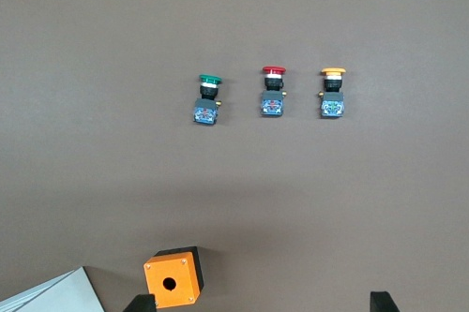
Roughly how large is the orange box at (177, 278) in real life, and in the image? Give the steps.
True size ≈ 8.5 cm
Endpoints: (146, 284), (200, 274)
Apparent size = √((200 − 146)² + (284 − 274)²) = 55 px
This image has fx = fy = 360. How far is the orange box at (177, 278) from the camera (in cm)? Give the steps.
Distance from the camera = focal length × true size / apparent size = 360 × 8.5 / 55 = 55.6 cm
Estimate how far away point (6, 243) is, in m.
0.64
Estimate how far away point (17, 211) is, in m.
0.64
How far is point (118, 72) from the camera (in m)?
0.61
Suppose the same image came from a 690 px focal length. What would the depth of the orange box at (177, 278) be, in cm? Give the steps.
Distance from the camera = focal length × true size / apparent size = 690 × 8.5 / 55 = 106.6 cm
